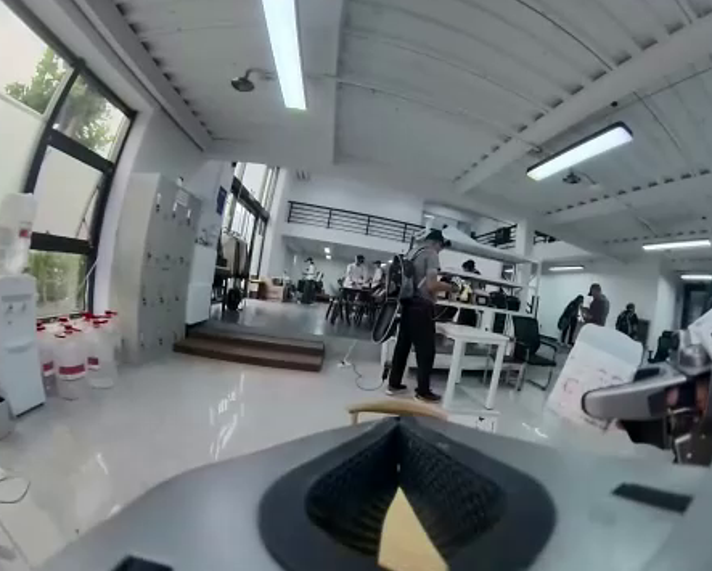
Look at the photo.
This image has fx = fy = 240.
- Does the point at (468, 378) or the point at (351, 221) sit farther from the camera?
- The point at (351, 221)
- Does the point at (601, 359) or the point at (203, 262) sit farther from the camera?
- The point at (203, 262)
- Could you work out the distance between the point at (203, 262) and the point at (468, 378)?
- 3.92 m
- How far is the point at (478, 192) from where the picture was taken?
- 3.51 m
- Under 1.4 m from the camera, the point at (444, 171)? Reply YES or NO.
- NO
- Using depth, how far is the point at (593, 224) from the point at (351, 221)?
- 4.66 m
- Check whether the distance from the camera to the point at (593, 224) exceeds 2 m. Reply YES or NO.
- YES
